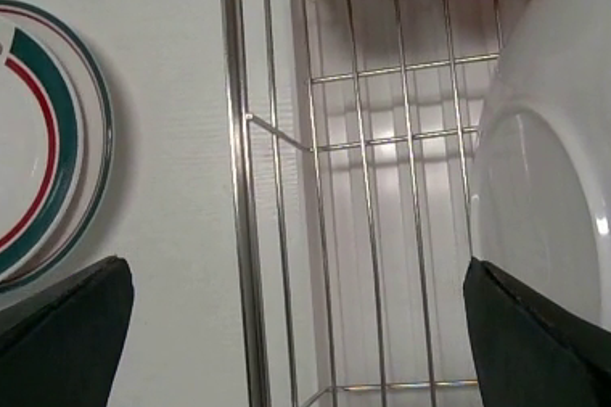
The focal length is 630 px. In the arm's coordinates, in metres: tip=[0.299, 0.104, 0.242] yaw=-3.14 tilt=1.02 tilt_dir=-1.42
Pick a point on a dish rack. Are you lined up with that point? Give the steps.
Dish rack: at (357, 90)
Going straight down, the gripper lands at: (400, 277)
Error right in the picture ~ -0.023 m
Error up in the picture ~ 0.108 m
Picture right, in the arm's axes = (cos(yaw), sin(yaw)) = (cos(-3.14), sin(-3.14)) = (-1.000, -0.002)
Picture up, in the arm's axes = (-sin(yaw), cos(yaw)) = (0.002, -1.000)
Move = error right * picture right + error up * picture up = -0.023 * (-1.000, -0.002) + 0.108 * (0.002, -1.000) = (0.023, -0.108) m
Target = tip + move = (0.299, 0.104) + (0.023, -0.108) = (0.322, -0.004) m
Distance to move = sqrt(0.023**2 + (-0.108)**2) = 0.110 m
Lined up (within 0.02 m)? 0.110 >= 0.02, so no
